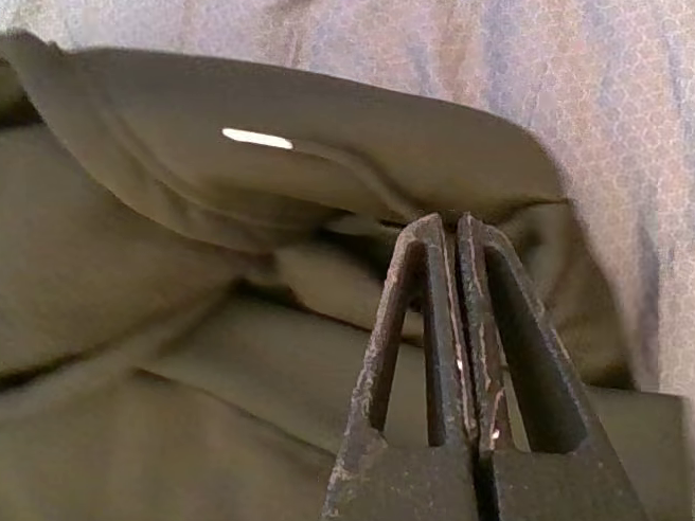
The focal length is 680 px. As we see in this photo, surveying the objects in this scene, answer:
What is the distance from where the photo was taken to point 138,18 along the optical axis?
395mm

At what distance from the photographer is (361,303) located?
0.280 m

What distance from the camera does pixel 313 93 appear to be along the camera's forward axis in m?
0.230

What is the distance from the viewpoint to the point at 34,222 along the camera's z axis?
266mm

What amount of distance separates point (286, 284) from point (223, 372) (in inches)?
1.88

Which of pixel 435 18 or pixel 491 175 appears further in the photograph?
pixel 435 18

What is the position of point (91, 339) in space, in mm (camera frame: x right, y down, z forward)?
(-106, 33, 291)

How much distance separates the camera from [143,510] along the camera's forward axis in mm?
324

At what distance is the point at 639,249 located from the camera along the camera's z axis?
0.975ft

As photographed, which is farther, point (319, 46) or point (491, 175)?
point (319, 46)

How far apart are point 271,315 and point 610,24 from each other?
0.679ft

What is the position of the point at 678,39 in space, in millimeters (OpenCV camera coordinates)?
(151, -101, 298)

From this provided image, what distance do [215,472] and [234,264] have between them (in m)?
0.102

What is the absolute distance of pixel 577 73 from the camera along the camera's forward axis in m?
0.314

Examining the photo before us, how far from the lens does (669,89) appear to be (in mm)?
298

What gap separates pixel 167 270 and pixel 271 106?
0.084 m

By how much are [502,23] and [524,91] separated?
1.47 inches

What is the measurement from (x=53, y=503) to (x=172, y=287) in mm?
133

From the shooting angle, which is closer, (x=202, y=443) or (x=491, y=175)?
(x=491, y=175)

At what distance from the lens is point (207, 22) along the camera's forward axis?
14.97 inches

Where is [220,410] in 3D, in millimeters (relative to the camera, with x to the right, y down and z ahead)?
(-57, 68, 313)
